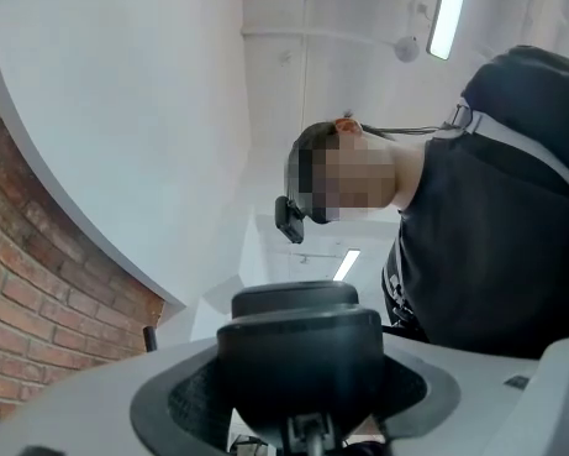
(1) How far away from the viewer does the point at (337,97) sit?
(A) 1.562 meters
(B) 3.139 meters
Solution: (A) 1.562 meters
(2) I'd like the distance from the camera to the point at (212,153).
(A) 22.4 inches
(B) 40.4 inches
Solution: (B) 40.4 inches
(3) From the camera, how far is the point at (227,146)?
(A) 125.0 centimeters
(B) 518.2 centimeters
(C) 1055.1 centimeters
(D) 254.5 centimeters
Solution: (A) 125.0 centimeters
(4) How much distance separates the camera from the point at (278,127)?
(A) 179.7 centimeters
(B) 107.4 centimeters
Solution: (A) 179.7 centimeters
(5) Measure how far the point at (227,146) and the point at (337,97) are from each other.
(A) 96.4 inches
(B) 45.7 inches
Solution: (B) 45.7 inches
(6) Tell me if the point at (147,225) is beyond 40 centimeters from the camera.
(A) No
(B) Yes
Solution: (B) Yes
